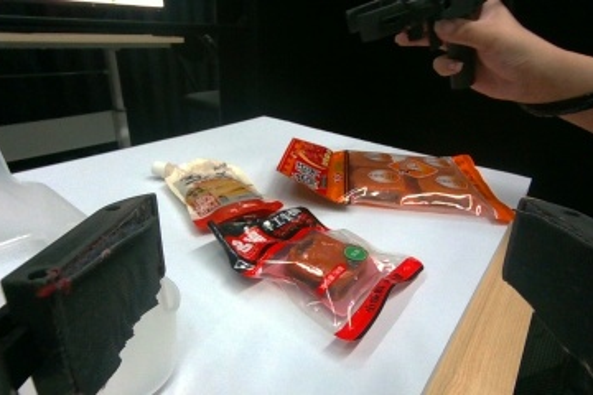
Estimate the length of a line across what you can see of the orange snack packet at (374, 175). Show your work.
Real span ≈ 25.3 cm
Endpoints: (279, 164), (490, 189)
Apparent span = √((490 - 279)² + (189 - 164)²) = 212 px
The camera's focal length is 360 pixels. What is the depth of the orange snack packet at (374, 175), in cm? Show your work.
Distance from the camera = focal length × real span / apparent span = 360 × 25.3 / 212 = 43.0 cm
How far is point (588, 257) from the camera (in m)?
0.07
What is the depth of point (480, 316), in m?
0.28
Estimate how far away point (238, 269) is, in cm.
26.5
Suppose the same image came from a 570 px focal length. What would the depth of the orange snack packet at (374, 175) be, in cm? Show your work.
Distance from the camera = focal length × real span / apparent span = 570 × 25.3 / 212 = 68.0 cm
